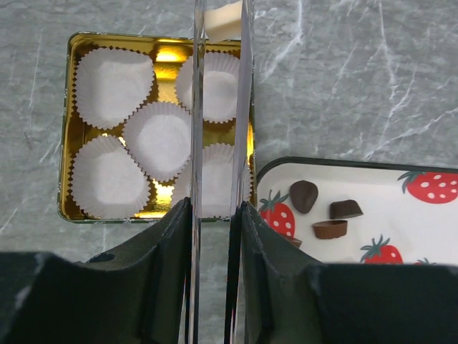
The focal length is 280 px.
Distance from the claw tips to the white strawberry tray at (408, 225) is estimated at 27.7 centimetres.
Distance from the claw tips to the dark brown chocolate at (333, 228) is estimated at 18.1 centimetres.
